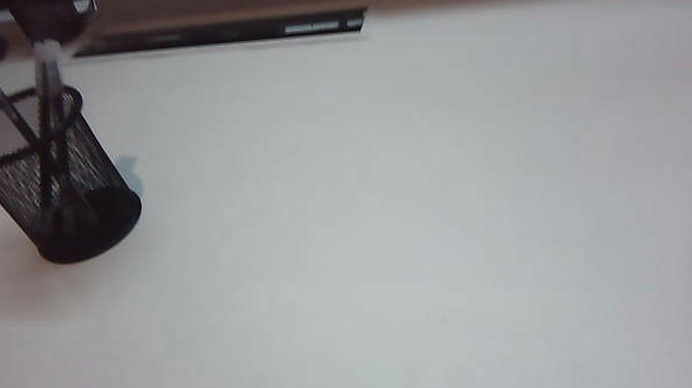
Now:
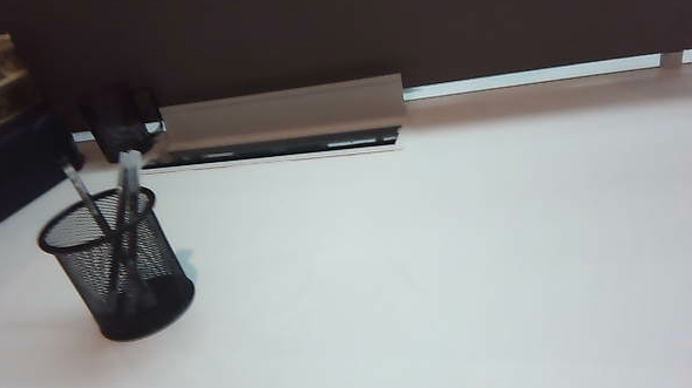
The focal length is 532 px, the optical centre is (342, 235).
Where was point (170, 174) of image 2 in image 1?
[106, 63]
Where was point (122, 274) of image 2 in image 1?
[55, 189]
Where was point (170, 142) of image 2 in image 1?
[104, 24]
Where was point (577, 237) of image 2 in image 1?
[558, 143]
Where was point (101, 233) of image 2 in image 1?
[24, 143]
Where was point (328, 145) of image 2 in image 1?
[285, 31]
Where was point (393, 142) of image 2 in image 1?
[358, 28]
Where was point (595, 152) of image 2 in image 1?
[580, 44]
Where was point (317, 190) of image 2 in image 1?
[274, 86]
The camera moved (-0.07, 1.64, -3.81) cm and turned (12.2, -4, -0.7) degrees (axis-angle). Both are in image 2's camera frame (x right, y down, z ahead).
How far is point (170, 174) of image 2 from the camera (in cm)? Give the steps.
Same point in image 1: (106, 63)
Lens distortion: small
Corrected for the turn = (106, 63) rotated by (-12.2, 4, 0.7) degrees = (160, 182)
Parallax in x = 160 - 170 = -10 px
Pixels from centre = 160 - 342 = -182 px
Depth = (focal length * move right - pixels from centre * move ahead) / parallax = (532 * (-0.07) - (-182) * (-3.81)) / (-10) = (-37.24 - 693.42) / (-10) = -730.66 / (-10) = 73.1 cm
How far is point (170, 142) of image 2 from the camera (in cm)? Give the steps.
Same point in image 1: (104, 24)
Lens distortion: small
Corrected for the turn = (104, 24) rotated by (-12.2, 4, 0.7) degrees = (161, 148)
Parallax in x = 161 - 170 = -9 px, too small to triangulate
Depth by eye: about 82.5 cm
